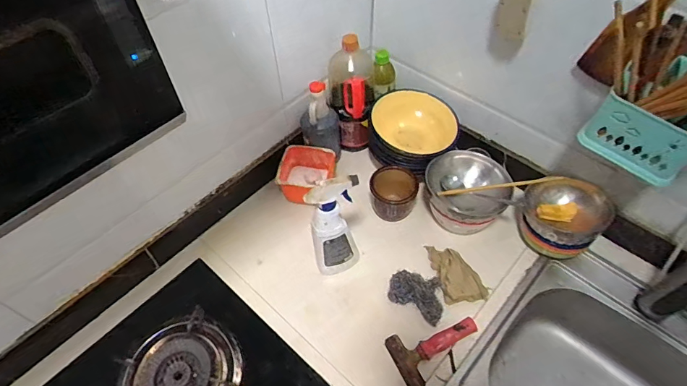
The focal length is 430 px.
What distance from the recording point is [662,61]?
1.879 feet

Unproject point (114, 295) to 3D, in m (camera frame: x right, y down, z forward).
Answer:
(-0.443, 0.198, 0.823)

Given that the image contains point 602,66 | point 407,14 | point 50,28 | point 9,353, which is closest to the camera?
point 50,28

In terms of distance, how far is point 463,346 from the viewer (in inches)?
29.95

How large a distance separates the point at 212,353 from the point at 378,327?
0.301m

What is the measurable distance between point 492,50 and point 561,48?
130 millimetres

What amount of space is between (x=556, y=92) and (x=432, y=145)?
27.9 centimetres

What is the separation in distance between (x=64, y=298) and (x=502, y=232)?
84.8cm

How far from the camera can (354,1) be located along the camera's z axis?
976 mm

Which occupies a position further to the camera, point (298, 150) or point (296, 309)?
point (298, 150)

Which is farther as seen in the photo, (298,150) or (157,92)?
(298,150)

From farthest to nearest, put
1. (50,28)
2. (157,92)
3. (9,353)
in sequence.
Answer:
(9,353) > (157,92) > (50,28)

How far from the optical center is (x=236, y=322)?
801 mm

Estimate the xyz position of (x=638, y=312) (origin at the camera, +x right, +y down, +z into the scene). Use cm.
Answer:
(55.6, 22.5, 80.0)

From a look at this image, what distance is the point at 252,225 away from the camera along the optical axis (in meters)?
0.934

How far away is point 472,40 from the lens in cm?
83.2

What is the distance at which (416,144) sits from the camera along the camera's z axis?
96.7 cm

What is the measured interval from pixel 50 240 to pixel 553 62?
93.8cm

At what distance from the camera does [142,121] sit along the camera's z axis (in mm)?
579

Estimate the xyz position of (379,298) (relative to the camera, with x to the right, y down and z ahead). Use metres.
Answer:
(0.069, 0.205, 0.823)

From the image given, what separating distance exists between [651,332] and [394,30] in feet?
2.635

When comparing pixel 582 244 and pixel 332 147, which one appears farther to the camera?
pixel 332 147

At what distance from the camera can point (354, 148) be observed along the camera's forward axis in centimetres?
104.6
